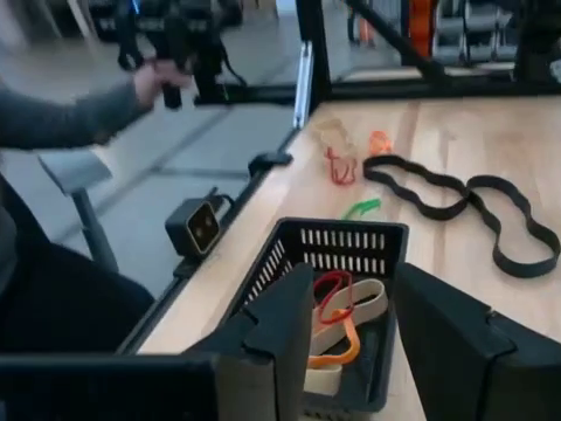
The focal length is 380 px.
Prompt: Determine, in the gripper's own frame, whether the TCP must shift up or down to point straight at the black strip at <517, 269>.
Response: The gripper should go down.

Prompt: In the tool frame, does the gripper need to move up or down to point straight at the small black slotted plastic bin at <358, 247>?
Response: Move down.

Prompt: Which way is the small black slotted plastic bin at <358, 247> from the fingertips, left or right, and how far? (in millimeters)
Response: Probably 26mm to the right.

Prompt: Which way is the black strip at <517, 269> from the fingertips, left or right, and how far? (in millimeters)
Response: Probably 154mm to the right.

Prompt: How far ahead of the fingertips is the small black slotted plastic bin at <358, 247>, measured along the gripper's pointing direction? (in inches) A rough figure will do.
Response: Roughly 8in ahead of the tips.

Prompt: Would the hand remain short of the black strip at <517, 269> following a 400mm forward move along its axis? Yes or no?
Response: no

